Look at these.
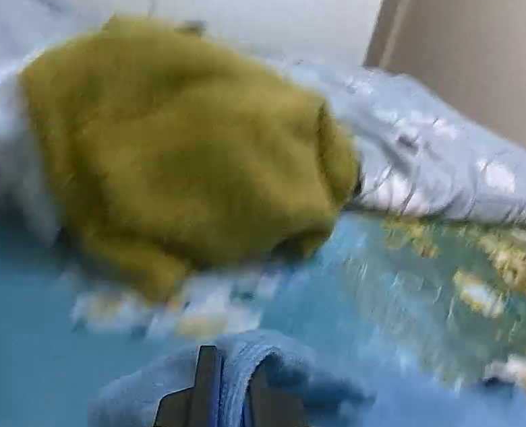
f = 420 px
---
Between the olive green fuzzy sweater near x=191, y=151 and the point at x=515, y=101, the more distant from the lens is the point at x=515, y=101.
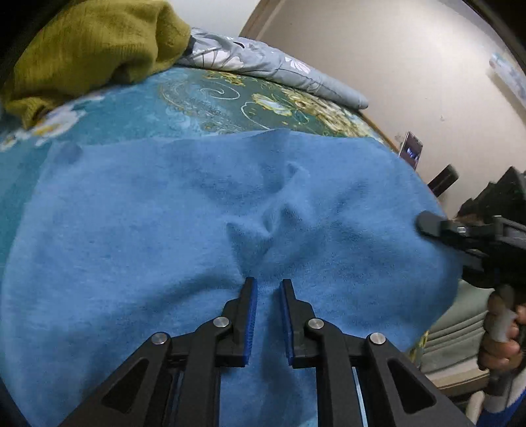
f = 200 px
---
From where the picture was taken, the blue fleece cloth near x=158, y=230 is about 10.9 centimeters away.
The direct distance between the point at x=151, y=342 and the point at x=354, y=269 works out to 12.4 centimeters.
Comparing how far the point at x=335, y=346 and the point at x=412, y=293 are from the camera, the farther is the point at x=412, y=293.
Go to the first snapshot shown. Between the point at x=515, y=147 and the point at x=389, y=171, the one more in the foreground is the point at x=389, y=171.
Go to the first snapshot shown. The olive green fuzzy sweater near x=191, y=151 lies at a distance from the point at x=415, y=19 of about 330.3 centimeters.
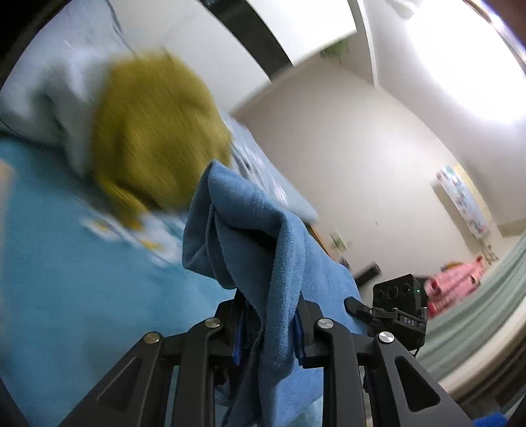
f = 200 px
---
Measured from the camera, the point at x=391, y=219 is 198.1 centimeters away.
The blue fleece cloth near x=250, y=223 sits 10.1 centimeters from the camera.
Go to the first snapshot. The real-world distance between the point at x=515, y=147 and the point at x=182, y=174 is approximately 112.7 centimeters.
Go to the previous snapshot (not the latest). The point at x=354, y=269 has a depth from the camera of 12.5 centimeters.
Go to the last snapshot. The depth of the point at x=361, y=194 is 216.7 centimeters.
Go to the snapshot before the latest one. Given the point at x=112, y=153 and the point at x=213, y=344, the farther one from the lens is the point at x=112, y=153.
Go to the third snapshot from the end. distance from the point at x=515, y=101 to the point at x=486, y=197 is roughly 203.4 centimeters
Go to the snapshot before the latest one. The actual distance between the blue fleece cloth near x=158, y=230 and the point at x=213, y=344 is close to 7.7 centimeters.
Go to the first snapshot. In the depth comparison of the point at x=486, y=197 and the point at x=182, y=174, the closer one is the point at x=182, y=174.
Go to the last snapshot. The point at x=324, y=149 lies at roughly 241.8 centimeters from the camera.
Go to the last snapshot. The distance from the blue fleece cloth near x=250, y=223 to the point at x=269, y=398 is 9.0 centimeters.
